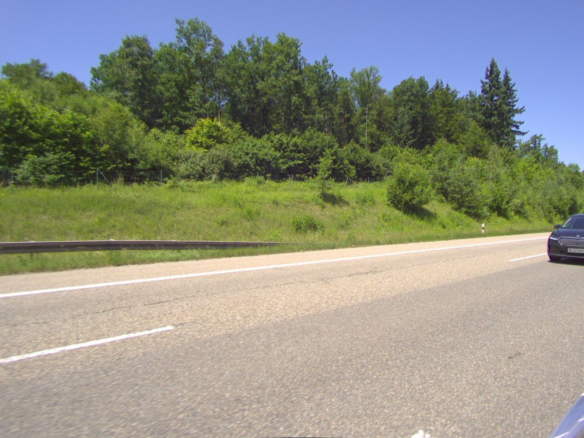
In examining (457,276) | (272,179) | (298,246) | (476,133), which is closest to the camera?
(457,276)

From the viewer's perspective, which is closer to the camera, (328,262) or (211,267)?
(211,267)

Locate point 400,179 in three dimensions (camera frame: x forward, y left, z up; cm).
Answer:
(3028, -914, 324)

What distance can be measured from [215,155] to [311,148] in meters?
10.5

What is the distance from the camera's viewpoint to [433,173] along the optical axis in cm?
3751

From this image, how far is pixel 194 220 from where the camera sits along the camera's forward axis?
1766 cm

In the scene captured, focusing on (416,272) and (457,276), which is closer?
(457,276)

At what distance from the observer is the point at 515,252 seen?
47.4ft

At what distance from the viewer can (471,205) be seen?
36331 mm

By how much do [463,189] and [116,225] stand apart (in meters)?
31.8

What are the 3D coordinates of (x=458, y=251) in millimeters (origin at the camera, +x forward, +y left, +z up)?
(14853, -6912, -1290)

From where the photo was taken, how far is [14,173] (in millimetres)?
19794

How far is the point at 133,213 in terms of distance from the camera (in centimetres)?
1647

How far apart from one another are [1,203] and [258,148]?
19.9m

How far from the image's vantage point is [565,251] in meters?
11.5

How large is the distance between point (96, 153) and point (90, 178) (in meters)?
1.55

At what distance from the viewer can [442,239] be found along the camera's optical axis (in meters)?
22.5

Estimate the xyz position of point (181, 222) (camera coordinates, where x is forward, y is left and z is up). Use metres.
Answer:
(17.09, 5.17, -0.15)

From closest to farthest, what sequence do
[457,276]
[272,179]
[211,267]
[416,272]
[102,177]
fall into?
1. [457,276]
2. [416,272]
3. [211,267]
4. [102,177]
5. [272,179]

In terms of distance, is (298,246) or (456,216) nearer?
(298,246)

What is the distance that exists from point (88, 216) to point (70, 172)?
847 cm

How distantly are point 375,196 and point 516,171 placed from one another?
32.8 metres

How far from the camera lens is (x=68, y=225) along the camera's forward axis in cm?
1442
